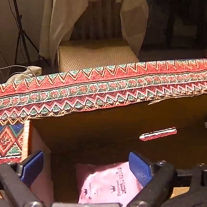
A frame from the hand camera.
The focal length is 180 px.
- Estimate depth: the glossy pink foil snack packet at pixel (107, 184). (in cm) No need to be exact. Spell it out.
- seventeen centimetres
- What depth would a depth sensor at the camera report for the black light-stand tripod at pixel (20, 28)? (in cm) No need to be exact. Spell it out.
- one hundred twenty-four centimetres
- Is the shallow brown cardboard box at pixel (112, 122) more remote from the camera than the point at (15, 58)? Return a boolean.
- false
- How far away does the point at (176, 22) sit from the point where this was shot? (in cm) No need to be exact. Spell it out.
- one hundred eighty-one centimetres
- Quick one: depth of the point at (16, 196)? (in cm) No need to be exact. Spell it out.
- six centimetres
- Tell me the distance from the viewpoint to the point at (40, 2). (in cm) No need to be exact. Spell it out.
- one hundred twenty-two centimetres
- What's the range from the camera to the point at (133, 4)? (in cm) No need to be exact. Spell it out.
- eighty-six centimetres
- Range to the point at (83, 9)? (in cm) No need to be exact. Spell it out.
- eighty-three centimetres
